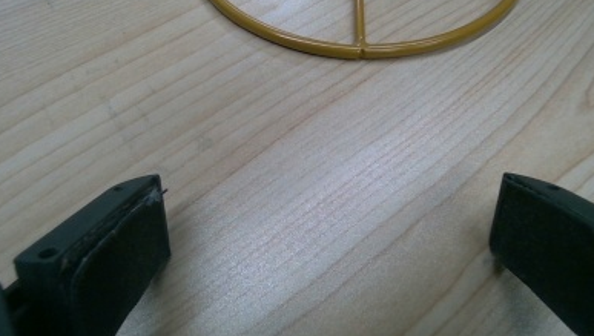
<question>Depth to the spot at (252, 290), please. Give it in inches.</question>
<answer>3.7 inches</answer>
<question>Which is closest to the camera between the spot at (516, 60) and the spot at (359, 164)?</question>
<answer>The spot at (359, 164)</answer>
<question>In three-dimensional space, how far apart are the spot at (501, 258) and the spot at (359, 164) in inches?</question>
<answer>1.8 inches</answer>
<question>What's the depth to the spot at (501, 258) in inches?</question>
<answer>3.4 inches</answer>
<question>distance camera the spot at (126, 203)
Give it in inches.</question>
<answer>2.7 inches</answer>
